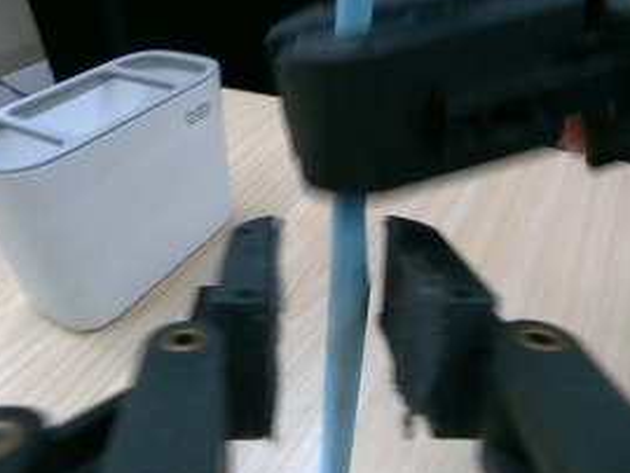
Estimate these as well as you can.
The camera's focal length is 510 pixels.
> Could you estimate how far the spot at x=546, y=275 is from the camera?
31.6 cm, roughly.
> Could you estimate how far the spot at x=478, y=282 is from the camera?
9.3 cm, roughly.
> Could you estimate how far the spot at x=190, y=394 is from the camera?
7.2 cm, roughly.
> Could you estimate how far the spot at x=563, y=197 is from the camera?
38.0 cm, roughly.
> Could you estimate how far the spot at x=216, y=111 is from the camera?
30.4 cm, roughly.
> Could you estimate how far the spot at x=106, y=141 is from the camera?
23.9 cm, roughly.
